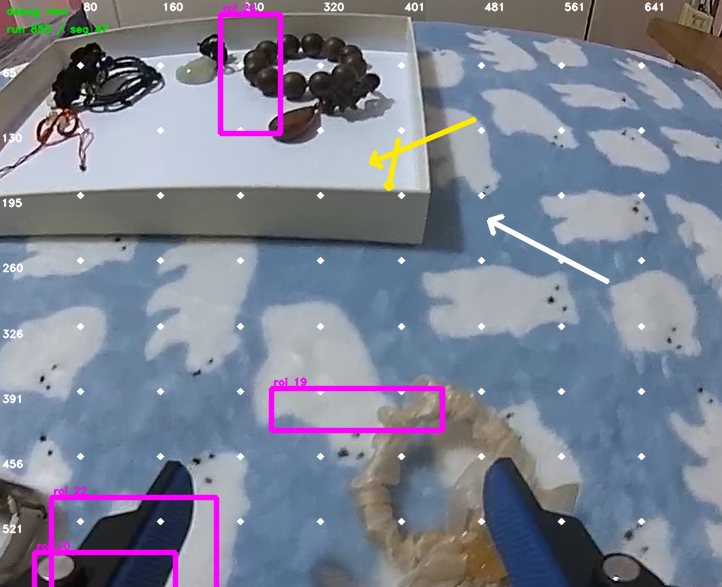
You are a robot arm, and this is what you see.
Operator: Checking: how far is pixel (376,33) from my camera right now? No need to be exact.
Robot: Pixel (376,33) has a depth from the camera of 0.39 m.
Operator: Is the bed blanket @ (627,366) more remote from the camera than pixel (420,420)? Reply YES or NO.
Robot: YES
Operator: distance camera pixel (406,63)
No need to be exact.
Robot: Relative to the camera, pixel (406,63) sits at a depth of 0.39 m.
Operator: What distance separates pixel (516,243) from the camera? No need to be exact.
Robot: The photo places pixel (516,243) at a depth of 0.26 m.
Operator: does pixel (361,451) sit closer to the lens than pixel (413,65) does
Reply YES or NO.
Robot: YES
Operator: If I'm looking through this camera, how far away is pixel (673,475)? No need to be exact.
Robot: Pixel (673,475) sits 0.18 m from the camera.
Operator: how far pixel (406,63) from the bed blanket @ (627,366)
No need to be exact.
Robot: Pixel (406,63) and the bed blanket @ (627,366) sit about 0.29 m from each other.
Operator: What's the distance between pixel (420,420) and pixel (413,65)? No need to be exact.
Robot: As the crow flies, pixel (420,420) to pixel (413,65) is 0.26 m.
